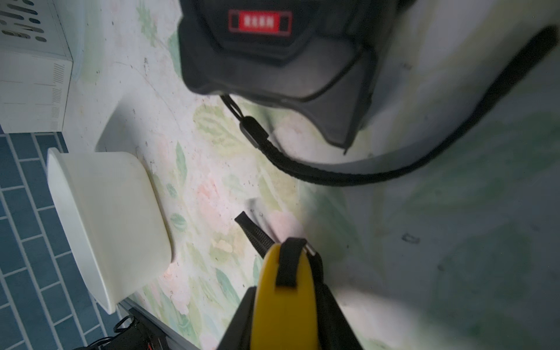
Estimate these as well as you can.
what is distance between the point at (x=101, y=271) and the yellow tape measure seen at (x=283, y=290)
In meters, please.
0.192
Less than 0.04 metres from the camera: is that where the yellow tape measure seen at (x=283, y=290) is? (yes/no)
No.
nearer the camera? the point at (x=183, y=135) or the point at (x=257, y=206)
point at (x=257, y=206)
